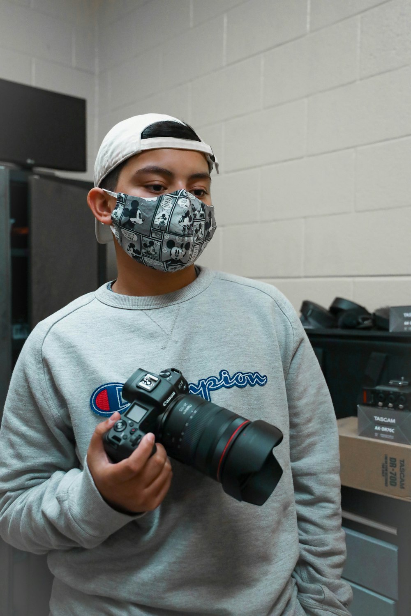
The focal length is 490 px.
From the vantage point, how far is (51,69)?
2.58 m

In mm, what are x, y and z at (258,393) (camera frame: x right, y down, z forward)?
(89, 145, 833)

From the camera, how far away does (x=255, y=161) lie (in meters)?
2.01

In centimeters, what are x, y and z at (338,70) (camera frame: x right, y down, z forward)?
(47, -83, 172)

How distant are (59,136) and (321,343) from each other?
1560mm

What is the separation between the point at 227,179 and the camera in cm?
212

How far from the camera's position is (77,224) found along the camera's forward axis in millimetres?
2109

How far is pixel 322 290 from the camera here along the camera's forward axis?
5.96 ft

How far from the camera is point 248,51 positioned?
6.59 feet

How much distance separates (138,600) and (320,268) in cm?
132

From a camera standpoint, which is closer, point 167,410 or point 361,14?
point 167,410

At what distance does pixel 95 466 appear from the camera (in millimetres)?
691

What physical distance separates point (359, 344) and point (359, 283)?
39cm

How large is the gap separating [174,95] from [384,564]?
2085 mm

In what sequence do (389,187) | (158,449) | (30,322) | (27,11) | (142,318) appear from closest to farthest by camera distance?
(158,449) < (142,318) < (389,187) < (30,322) < (27,11)

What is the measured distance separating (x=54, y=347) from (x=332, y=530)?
576 mm

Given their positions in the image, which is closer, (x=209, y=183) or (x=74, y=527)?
(x=74, y=527)

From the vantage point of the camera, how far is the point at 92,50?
8.97 feet

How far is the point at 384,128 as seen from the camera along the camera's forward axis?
1.61 metres

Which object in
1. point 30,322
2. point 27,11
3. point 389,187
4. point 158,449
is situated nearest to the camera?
point 158,449

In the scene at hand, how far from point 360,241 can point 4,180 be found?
1.37 m

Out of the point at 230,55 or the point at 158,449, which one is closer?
the point at 158,449

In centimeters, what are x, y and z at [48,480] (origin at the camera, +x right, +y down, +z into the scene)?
(-26, 29, 82)
